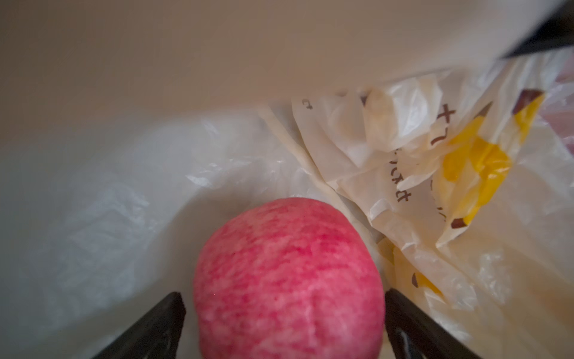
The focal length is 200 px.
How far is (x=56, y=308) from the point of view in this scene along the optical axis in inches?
3.72

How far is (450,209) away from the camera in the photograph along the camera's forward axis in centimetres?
9.8

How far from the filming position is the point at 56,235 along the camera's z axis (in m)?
0.10

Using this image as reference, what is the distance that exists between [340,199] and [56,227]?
16.5 cm

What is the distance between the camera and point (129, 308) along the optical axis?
0.10 meters

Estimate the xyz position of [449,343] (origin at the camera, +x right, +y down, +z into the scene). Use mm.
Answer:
(50, 45, 61)

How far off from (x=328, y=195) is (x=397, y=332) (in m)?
0.08

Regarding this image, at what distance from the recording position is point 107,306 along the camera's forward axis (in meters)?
0.10

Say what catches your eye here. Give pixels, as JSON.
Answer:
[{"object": "opened plastic bag", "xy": [404, 173]}]

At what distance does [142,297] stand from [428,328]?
0.13 meters

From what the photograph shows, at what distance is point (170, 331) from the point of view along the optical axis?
0.267 feet

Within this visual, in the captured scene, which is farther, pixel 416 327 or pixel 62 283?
pixel 62 283

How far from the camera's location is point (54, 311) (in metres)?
0.09

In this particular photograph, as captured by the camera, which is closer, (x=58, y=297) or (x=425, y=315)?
(x=425, y=315)

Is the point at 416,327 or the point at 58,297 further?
the point at 58,297

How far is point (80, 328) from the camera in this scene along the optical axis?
95 mm

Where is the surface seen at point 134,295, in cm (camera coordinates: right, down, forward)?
(-7.7, 5.3, 10.3)
